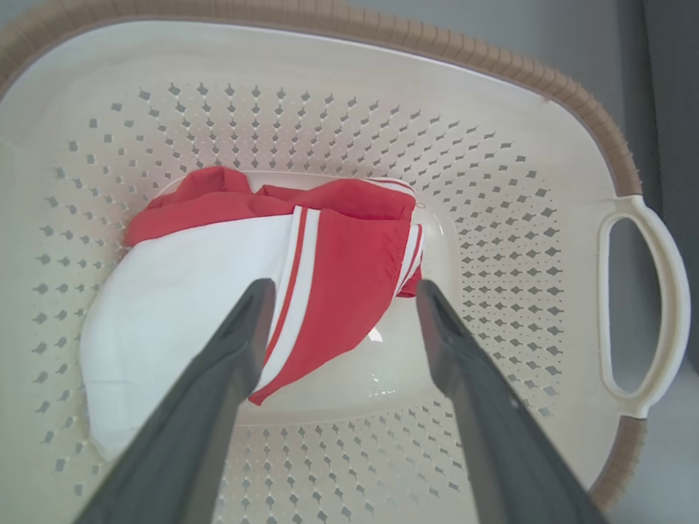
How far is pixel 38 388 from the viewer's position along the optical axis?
0.452 ft

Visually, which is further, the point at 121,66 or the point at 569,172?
the point at 569,172

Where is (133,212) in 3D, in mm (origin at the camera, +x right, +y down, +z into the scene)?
(-139, -32, 222)

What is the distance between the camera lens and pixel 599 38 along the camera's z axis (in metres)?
0.376

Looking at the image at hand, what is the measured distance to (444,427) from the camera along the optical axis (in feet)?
0.797

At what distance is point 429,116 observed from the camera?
20.1 cm

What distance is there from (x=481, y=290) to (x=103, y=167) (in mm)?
256

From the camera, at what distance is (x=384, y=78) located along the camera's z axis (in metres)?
0.175

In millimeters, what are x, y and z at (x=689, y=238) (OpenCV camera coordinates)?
(310, -22, 312)

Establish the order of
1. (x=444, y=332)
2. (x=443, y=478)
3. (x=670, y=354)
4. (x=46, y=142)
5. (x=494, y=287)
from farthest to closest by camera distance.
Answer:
1. (x=494, y=287)
2. (x=443, y=478)
3. (x=670, y=354)
4. (x=46, y=142)
5. (x=444, y=332)

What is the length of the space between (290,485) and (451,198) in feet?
0.757

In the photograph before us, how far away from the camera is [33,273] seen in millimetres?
140

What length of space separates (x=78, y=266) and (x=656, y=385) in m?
0.294

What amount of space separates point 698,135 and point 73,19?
448mm

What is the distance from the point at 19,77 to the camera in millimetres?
112

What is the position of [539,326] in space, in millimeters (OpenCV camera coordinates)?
(122, 41, 223)

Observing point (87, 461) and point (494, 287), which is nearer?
point (87, 461)

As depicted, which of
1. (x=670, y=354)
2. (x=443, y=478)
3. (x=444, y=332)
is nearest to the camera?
(x=444, y=332)

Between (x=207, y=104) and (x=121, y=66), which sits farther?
(x=207, y=104)

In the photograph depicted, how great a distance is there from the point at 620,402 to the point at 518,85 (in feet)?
0.557

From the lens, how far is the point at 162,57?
0.476 feet

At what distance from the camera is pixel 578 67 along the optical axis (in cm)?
36.6
